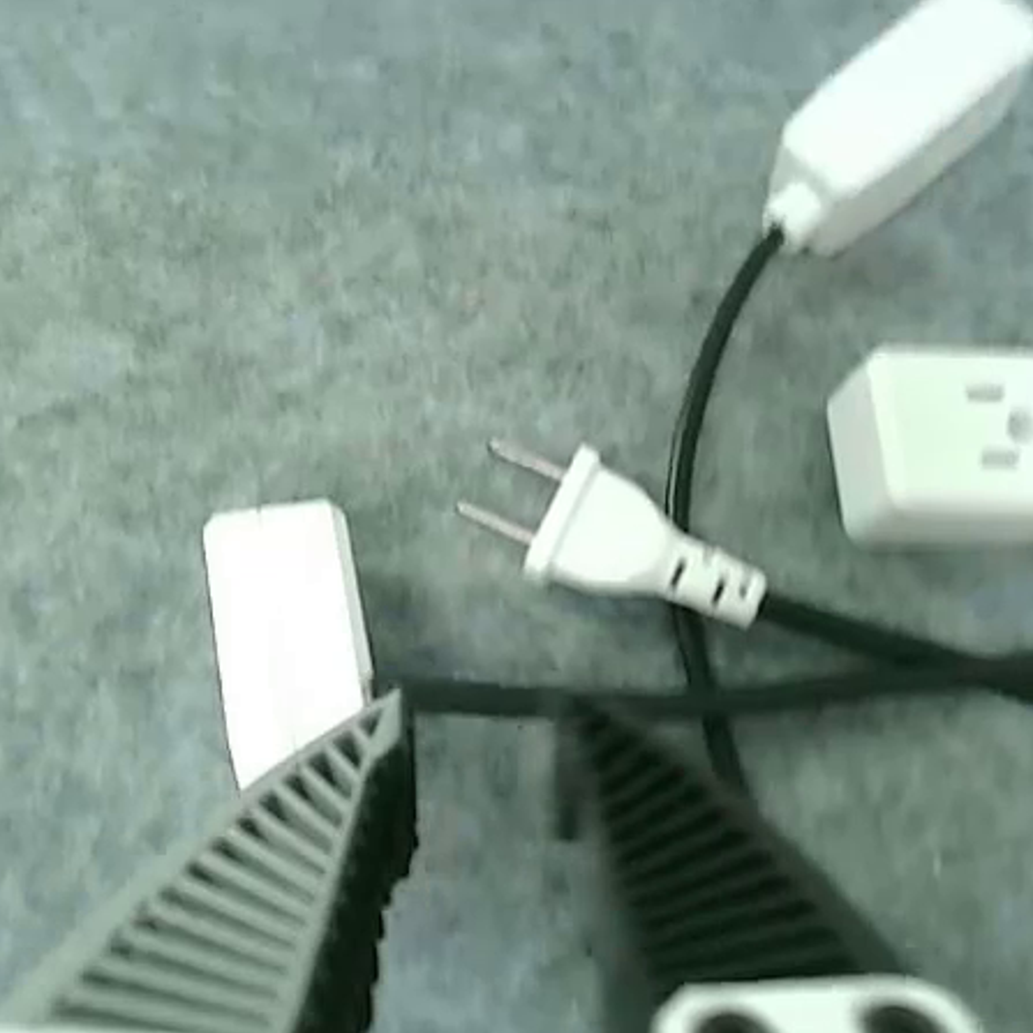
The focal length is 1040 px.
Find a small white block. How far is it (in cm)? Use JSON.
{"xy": [287, 636], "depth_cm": 15.3}
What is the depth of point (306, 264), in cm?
20.6
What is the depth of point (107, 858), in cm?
16.8
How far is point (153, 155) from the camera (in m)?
0.213
